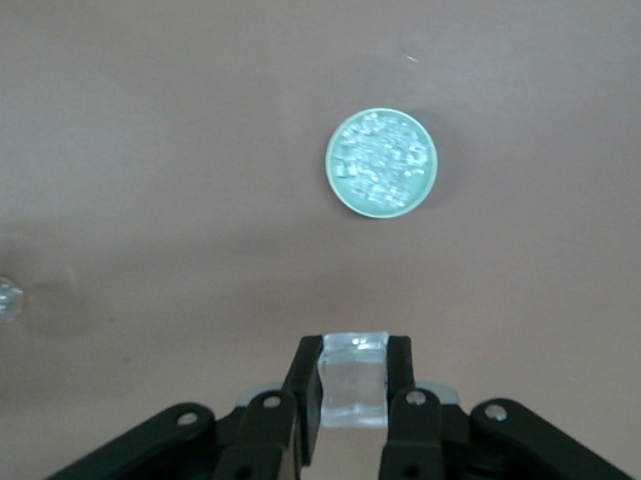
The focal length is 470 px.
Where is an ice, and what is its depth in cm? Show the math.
Location: (381, 164)
Edges: (364, 198), (398, 118)
Size in pixels = sqrt((398 - 364)^2 + (198 - 118)^2) = 87 px
Real size: about 11.1 cm
Distance from the camera = focal length * real size / size in pixels = 470 * 11.1 / 87 = 60.0 cm
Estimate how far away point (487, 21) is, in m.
0.609
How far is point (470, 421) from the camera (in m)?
0.112
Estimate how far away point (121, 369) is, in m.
0.662
